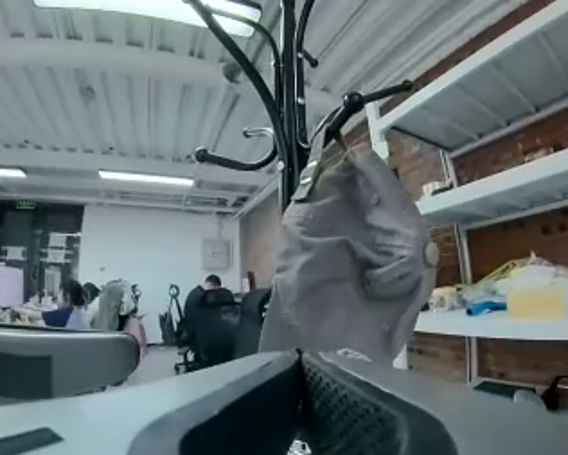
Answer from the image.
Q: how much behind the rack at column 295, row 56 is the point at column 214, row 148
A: It's 2.92 meters farther away.
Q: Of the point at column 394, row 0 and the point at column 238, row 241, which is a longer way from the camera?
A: The point at column 238, row 241 is more distant.
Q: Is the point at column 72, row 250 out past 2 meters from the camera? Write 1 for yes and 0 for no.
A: 1
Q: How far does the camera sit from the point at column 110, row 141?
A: The depth is 2.90 meters.
